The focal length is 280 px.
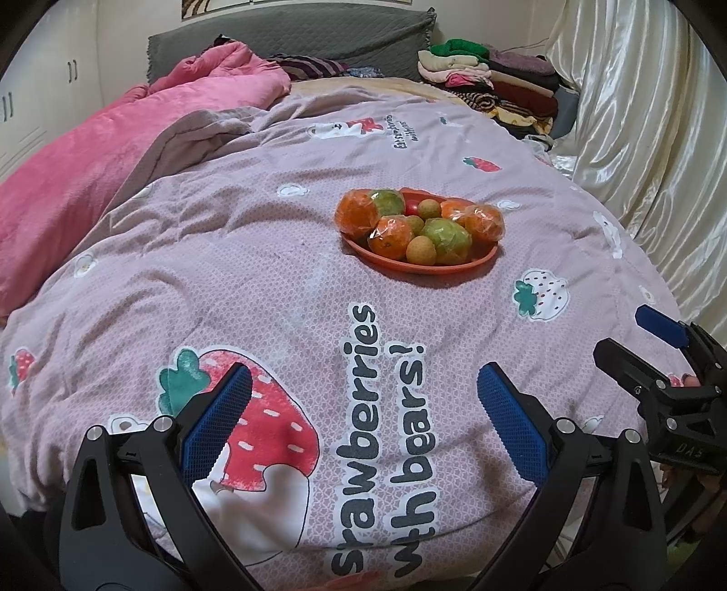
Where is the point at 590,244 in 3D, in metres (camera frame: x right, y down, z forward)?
(0.329, -0.067, 0.304)

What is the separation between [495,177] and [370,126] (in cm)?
28.9

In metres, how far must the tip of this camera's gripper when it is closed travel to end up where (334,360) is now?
0.049

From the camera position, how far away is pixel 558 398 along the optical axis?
0.156 m

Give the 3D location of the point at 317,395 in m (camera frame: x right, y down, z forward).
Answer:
(-0.028, 0.062, 0.159)

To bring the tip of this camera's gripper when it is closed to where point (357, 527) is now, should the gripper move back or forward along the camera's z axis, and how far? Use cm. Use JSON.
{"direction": "back", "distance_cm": 3.5}

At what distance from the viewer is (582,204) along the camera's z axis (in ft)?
1.178

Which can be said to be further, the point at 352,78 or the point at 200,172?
the point at 352,78

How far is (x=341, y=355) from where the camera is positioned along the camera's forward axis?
0.178m

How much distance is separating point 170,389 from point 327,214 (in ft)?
0.693

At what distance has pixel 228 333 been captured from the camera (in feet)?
0.571

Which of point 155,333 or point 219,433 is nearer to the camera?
point 219,433

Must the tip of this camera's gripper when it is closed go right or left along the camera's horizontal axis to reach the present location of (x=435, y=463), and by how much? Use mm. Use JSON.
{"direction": "right", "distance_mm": 40}

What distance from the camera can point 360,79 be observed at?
125.6 cm

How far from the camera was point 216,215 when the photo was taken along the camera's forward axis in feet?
0.847

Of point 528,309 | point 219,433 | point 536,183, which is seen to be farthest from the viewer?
point 536,183

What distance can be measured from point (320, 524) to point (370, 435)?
6.1 cm

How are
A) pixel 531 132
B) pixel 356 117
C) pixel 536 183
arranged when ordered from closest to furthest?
pixel 536 183, pixel 356 117, pixel 531 132

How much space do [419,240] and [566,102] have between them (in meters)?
1.955

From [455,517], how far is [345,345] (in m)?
0.128

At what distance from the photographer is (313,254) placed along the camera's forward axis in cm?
23.6

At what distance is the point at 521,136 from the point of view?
1314 mm

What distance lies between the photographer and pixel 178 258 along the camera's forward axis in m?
0.218

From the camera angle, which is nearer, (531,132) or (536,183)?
(536,183)

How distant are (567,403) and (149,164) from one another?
51.3cm

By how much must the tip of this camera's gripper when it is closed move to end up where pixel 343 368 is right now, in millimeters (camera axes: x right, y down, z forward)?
(-12, 14, 42)

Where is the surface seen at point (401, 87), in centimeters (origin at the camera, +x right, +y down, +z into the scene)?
(18.3, -99.3, 109.1)
